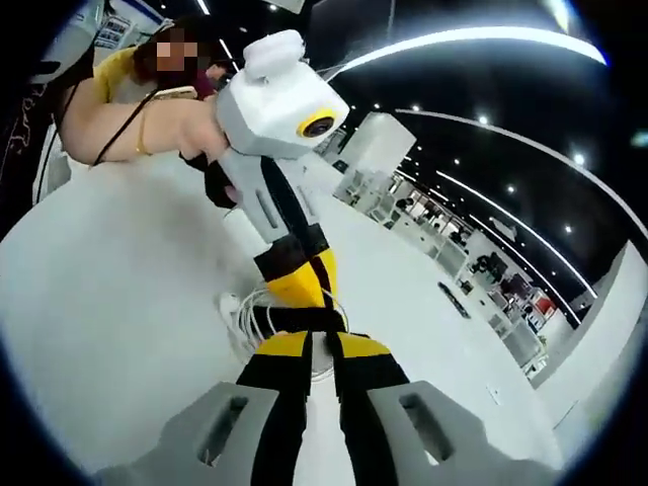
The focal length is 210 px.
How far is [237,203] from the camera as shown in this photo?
12.5cm

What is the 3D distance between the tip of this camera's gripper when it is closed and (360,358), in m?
0.049

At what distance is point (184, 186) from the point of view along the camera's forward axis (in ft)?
0.694

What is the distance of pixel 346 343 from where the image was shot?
9.3 cm

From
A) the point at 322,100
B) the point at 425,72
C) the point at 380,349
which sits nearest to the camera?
the point at 380,349

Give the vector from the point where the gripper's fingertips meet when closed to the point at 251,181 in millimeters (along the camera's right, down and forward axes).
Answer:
(-56, -94, 0)

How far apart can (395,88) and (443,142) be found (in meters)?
1.556

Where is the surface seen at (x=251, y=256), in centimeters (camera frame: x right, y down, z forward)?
(-6.6, 1.4, 19.4)

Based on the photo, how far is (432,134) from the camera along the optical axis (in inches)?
146.31

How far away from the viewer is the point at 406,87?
2791 millimetres

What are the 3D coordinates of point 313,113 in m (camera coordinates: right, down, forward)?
(-0.005, -0.078, 0.114)

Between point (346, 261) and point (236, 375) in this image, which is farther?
point (346, 261)

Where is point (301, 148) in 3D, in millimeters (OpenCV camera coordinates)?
(-16, -70, 149)

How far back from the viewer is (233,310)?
128 millimetres

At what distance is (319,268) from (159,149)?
0.179 metres

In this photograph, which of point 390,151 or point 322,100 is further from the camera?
point 390,151

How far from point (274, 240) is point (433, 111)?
416.1cm

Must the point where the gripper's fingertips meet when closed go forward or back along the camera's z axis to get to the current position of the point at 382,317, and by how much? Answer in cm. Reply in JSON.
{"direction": "forward", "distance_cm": 11.3}

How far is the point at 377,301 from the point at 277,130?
9.19 inches

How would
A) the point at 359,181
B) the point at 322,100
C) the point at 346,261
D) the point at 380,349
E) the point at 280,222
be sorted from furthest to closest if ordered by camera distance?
the point at 359,181, the point at 346,261, the point at 280,222, the point at 322,100, the point at 380,349

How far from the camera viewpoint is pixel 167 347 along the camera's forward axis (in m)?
0.081

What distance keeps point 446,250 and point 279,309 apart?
2.552 meters

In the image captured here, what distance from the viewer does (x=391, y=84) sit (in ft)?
9.815

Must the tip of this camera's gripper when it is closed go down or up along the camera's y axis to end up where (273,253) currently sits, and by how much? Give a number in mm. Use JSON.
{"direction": "up", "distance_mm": 48}

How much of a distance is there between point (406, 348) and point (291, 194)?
0.208 m

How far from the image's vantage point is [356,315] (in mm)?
217

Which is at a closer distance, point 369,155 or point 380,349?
point 380,349
